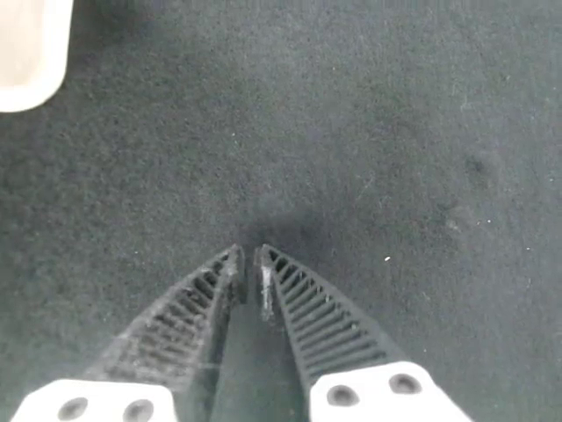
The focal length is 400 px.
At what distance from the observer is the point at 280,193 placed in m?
0.159

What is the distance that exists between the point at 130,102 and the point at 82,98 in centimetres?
1.7

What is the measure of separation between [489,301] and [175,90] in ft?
0.518

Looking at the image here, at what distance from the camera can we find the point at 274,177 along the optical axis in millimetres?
159

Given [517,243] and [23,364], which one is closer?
[23,364]

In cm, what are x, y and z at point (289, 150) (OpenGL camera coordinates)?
(0.6, 2.2, -16.3)

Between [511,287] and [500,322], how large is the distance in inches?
0.64

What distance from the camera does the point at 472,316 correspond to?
0.557 ft

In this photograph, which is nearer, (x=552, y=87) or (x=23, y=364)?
(x=23, y=364)

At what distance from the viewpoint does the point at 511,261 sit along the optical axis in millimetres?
179

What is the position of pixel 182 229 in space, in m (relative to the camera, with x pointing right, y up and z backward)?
(-0.035, -0.009, -0.148)

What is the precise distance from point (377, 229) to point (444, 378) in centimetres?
6.6

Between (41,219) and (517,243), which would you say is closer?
(41,219)

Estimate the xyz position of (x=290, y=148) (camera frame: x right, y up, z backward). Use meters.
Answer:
(0.006, 0.023, -0.163)

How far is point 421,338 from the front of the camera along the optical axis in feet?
0.534

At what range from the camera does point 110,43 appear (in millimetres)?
154

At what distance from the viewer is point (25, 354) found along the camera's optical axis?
130 mm

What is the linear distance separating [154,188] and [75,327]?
0.054 metres

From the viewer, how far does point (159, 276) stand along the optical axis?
0.144 metres

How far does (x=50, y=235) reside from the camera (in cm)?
13.8
